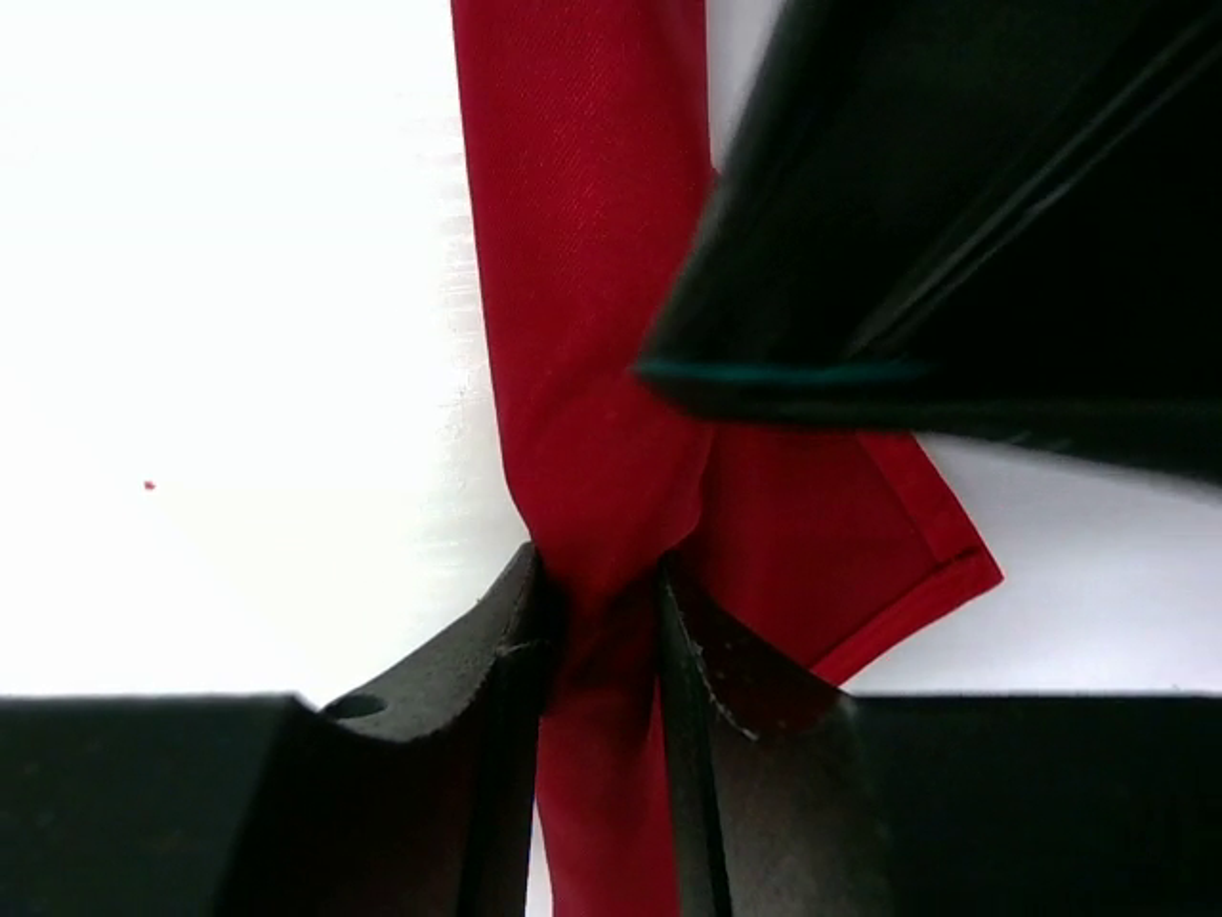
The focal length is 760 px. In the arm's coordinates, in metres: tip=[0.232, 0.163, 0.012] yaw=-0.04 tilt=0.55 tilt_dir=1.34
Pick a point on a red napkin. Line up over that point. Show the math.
Red napkin: at (833, 539)
Going straight down, the gripper lands at: (596, 561)
Offset right in the picture ≈ 0.049 m
Offset up in the picture ≈ 0.001 m
Picture right, in the arm's axes = (cos(yaw), sin(yaw)) = (cos(-0.04), sin(-0.04)) = (0.999, -0.040)
Picture up, in the arm's axes = (-sin(yaw), cos(yaw)) = (0.040, 0.999)
Move = offset right × picture right + offset up × picture up = 0.049 × (0.999, -0.040) + 0.001 × (0.040, 0.999) = (0.049, -0.001) m
Target = tip + move = (0.232, 0.163) + (0.049, -0.001) = (0.281, 0.162) m
Distance to move = √(0.049² + (-0.001)²) = 0.049 m
Lined up before the move (within 0.02 m)? 0.049 ≥ 0.02, so no
